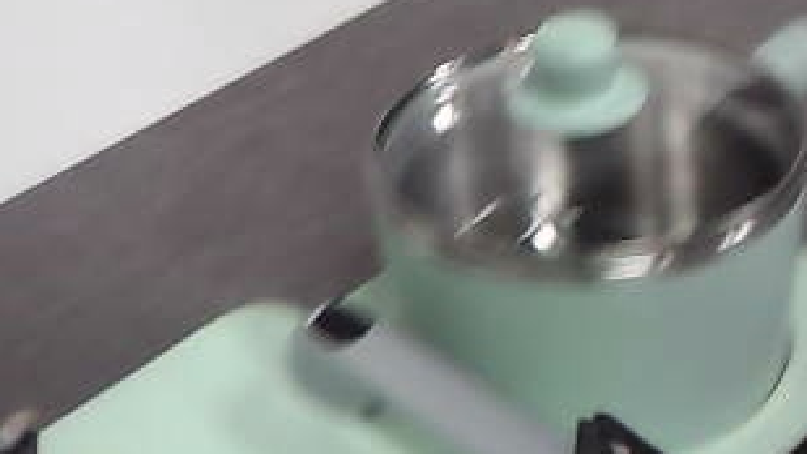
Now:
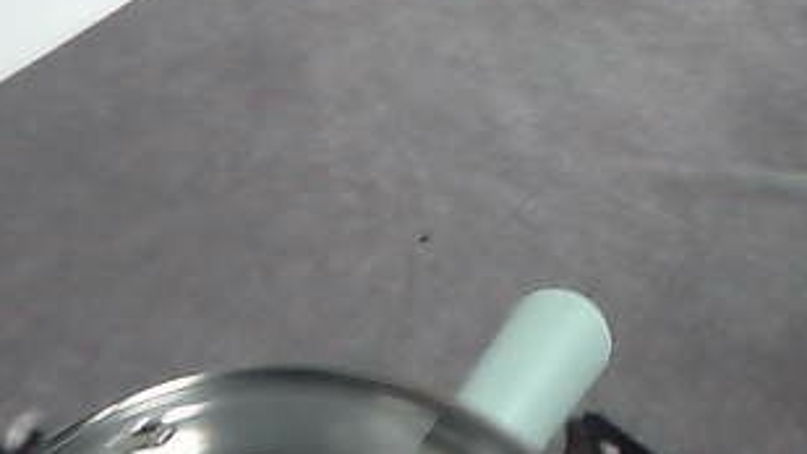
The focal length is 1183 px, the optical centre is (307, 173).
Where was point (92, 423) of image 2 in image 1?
[486, 54]
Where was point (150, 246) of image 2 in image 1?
hidden
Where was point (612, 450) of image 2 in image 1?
on the gripper
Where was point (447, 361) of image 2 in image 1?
hidden
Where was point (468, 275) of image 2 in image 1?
hidden
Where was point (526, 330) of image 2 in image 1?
[777, 41]
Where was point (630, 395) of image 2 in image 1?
out of view
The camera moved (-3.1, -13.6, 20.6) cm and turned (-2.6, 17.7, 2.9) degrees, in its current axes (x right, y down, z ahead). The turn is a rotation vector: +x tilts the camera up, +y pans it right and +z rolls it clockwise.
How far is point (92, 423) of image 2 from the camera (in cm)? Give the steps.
Match in image 1: (486, 54)
Lens distortion: small
Corrected for the turn = (486, 54) rotated by (2.6, -17.7, -2.9) degrees = (110, -1)
Parallax in y = -1 − 423 = -424 px
Pixels from centre = -1 − 173 = -174 px
Depth = (focal length × move down − pixels from centre × move ahead) ÷ parallax = (1183 × (-13.6) − (-174) × 20.6) ÷ (-424) = (-16088.8 − (-3584.4)) ÷ (-424) = -12504.4 ÷ (-424) = 29.5 cm
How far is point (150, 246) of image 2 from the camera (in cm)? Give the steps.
Match in image 1: hidden, so can't triangulate
Depth by eye ≈ 57.8 cm
